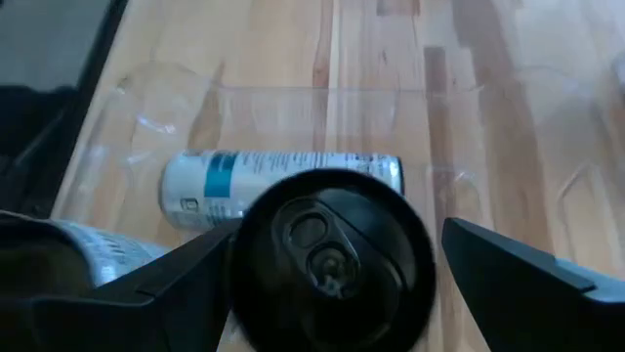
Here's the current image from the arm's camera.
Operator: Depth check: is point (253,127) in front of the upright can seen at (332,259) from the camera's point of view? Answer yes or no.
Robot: No.
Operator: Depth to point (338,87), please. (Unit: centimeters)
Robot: ~29.0 centimeters.
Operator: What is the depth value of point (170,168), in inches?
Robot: ~8.1 inches.
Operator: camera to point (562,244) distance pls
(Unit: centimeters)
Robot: ~22.9 centimeters.
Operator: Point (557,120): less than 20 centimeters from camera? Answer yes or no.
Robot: No.
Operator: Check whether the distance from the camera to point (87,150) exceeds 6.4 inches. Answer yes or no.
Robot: Yes.
